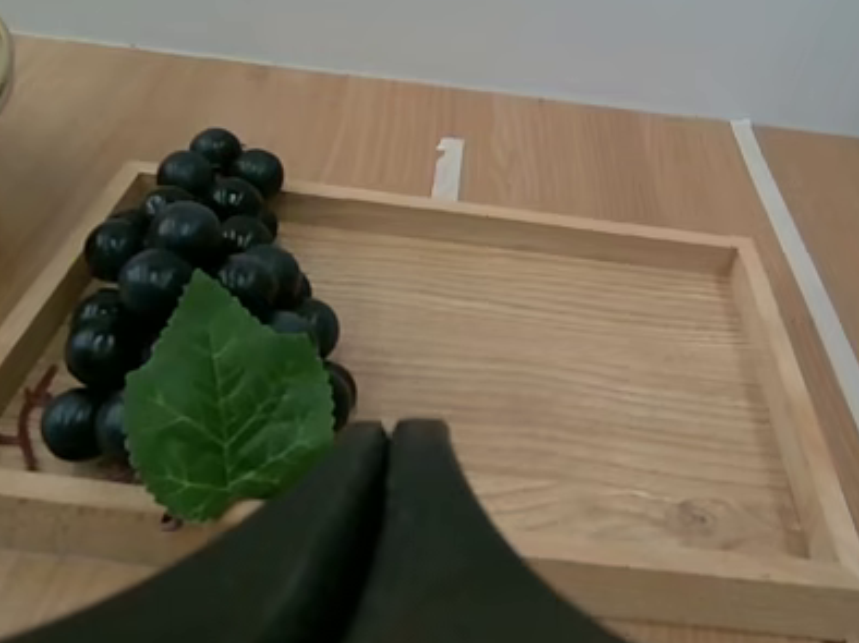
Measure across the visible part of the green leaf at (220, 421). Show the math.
True span ≈ 5.1 cm
Edges: (165, 508), (279, 332)
Span in pixels = √((279 - 165)² + (508 - 332)²) = 210 px
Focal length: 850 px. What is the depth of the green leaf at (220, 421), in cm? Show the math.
Distance = focal length × true span / span in pixels = 850 × 5.1 / 210 = 20.6 cm
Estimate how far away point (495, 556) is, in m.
0.08
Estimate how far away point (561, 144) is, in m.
0.45
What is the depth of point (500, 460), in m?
0.26
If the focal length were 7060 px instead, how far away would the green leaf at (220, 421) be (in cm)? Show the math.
Distance = focal length × true span / span in pixels = 7060 × 5.1 / 210 = 171.5 cm
